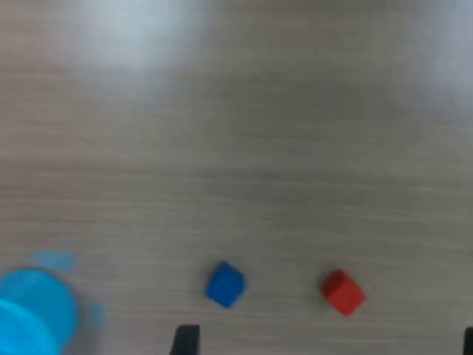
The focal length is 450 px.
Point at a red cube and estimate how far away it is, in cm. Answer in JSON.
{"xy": [342, 292], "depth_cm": 38.6}
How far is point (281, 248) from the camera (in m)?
0.403
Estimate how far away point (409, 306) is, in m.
0.417
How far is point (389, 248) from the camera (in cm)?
40.6
